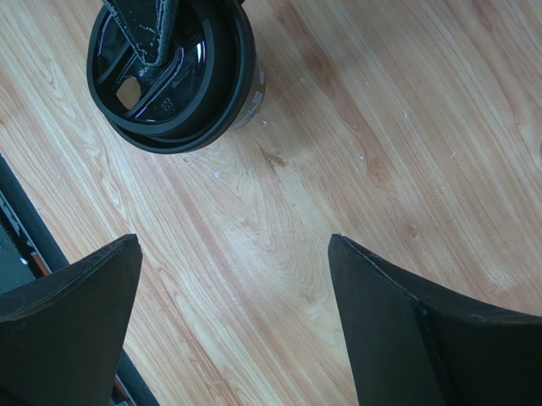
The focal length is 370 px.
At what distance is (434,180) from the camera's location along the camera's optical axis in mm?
264

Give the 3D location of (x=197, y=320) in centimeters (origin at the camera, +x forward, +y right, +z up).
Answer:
(30.3, -6.2, -9.9)

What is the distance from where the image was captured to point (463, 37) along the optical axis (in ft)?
0.814

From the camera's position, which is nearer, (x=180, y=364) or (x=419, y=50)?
(x=419, y=50)

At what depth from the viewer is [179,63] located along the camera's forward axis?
0.161m

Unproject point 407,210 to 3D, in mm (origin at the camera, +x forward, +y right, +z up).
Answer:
(269, 96, -5)

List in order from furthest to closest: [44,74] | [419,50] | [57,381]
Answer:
[44,74], [419,50], [57,381]

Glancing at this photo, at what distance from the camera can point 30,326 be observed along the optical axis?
6.7 cm

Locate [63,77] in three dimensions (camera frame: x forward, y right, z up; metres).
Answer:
(0.283, -0.171, 0.104)

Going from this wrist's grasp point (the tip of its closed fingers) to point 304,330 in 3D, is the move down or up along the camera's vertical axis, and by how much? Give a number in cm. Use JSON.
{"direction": "down", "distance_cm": 8.4}

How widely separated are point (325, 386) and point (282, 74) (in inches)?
9.64

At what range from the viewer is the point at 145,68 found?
16.4cm

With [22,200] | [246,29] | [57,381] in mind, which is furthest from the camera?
[22,200]

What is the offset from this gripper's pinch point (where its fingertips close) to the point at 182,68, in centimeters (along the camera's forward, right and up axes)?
(1.3, -2.5, 7.8)

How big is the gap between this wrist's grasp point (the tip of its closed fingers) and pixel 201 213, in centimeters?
14.5

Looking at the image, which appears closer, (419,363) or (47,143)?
(419,363)

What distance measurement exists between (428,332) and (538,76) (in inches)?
9.63

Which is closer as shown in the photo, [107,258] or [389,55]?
[107,258]

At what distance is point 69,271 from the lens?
9.7 centimetres

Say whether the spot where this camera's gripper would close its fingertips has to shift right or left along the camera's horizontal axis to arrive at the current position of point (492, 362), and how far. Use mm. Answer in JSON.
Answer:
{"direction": "right", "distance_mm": 48}

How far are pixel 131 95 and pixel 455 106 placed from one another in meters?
0.208

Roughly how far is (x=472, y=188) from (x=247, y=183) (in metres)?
0.156

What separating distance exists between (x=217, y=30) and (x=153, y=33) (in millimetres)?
29

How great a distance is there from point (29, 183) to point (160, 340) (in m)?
0.181

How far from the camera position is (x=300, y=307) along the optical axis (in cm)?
29.0

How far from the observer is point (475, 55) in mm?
249

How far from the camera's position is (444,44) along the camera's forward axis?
25.0cm
